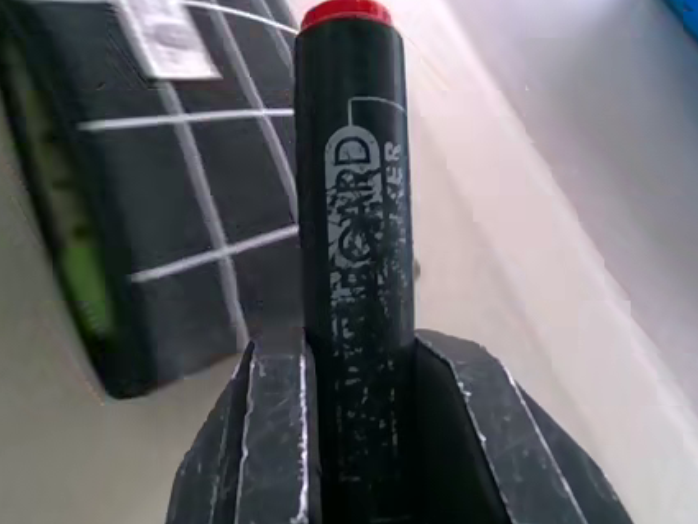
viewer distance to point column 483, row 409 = 70 mm
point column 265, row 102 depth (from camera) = 193 mm
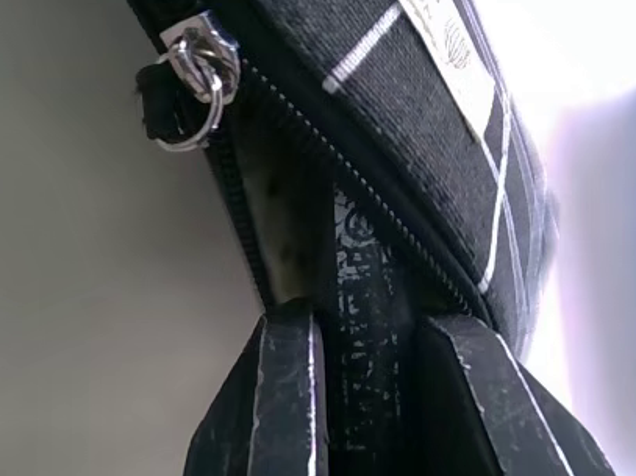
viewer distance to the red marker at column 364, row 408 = 79 mm
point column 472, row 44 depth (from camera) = 114 mm
